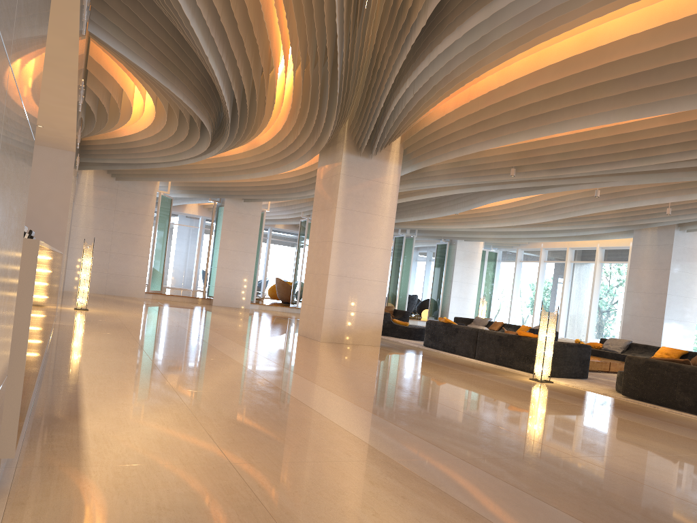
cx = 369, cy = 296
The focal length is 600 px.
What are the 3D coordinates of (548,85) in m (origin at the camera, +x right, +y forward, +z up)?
(2.30, 7.73, 2.70)

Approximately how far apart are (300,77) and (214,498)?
30.4 feet

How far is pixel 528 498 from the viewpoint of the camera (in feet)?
10.7

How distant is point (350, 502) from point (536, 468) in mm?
1563

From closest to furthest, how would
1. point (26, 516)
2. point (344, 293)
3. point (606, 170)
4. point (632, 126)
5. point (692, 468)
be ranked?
point (26, 516)
point (692, 468)
point (632, 126)
point (606, 170)
point (344, 293)

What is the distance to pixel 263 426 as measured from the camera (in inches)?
163

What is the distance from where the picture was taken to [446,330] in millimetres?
12102

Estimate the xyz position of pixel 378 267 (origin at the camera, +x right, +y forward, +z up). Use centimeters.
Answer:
(18, 1159, 54)

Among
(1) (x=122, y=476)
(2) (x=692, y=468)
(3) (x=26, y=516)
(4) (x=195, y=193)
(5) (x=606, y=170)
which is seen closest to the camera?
(3) (x=26, y=516)

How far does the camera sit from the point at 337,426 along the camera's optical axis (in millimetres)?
4412

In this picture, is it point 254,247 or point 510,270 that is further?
point 510,270

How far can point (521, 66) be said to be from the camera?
7.58 m

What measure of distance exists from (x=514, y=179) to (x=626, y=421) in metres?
6.58

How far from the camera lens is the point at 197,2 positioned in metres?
5.82

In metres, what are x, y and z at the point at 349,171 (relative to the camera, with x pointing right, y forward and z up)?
(-0.37, 11.20, 2.32)

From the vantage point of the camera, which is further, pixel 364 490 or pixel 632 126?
pixel 632 126

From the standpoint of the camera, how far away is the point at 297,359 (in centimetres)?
807

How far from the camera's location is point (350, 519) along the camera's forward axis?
2.65 meters

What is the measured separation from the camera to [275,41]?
8010mm

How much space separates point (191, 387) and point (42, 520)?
2.98m

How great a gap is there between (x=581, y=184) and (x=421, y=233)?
39.9ft

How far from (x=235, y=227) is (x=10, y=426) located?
17.9 m

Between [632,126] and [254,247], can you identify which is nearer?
[632,126]
